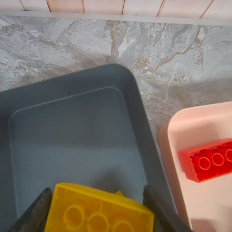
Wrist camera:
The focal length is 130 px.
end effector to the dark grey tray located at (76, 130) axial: 9.3 cm.
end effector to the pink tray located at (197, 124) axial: 9.0 cm.
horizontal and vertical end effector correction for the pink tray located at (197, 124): 13.5 cm to the right, 0.5 cm up.
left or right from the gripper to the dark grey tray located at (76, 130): Left.
